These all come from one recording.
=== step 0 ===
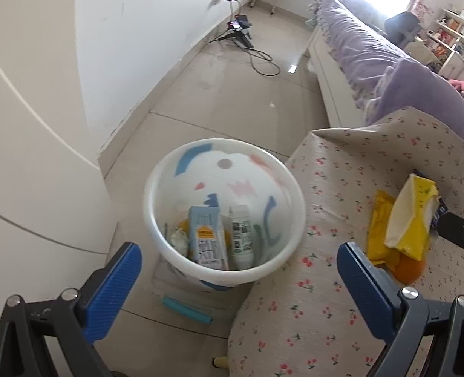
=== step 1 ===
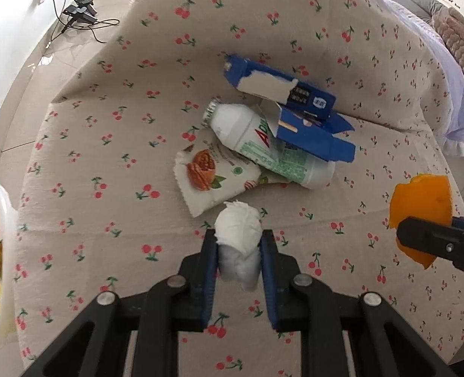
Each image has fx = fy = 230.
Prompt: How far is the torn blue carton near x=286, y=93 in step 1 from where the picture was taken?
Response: 16.7 cm

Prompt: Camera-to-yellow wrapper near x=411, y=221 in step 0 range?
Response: 23.6 cm

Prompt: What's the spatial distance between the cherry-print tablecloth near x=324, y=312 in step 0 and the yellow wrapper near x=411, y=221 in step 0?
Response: 16.8 cm

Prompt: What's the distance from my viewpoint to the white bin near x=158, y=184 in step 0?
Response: 26.3 cm

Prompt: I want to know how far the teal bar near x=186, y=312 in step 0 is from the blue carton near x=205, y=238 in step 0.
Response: 13.3 cm

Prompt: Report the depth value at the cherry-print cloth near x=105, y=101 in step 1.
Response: 19.9 cm

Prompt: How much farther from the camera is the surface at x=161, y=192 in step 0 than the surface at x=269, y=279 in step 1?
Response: 19.5 cm

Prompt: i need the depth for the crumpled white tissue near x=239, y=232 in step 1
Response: 10.7 cm

